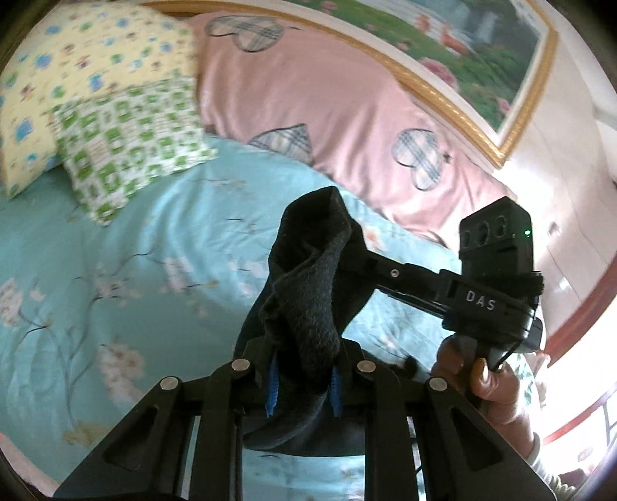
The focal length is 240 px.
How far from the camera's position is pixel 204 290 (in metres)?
0.30

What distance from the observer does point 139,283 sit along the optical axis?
9.88 inches

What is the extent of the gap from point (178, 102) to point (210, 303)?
17.41 inches

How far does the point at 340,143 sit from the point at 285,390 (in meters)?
0.62

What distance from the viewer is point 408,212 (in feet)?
2.37

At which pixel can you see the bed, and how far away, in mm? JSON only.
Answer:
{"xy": [135, 270], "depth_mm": 260}

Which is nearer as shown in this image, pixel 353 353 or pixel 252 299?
pixel 353 353

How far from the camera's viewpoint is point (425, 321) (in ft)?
1.47

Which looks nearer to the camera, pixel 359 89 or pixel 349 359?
pixel 349 359

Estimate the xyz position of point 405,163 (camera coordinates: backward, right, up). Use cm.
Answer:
(-62.6, 30.6, 28.4)

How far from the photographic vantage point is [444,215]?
2.381 feet

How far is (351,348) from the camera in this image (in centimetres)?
9.3

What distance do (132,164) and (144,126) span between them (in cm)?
8.3

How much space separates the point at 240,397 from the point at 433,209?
0.83 m

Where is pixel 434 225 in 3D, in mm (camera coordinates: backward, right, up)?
(-740, 461, 113)

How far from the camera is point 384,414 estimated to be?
5.4 cm

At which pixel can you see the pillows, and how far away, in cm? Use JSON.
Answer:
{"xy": [127, 139], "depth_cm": 29.1}

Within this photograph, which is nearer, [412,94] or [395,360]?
[395,360]

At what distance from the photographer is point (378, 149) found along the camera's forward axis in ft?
1.94
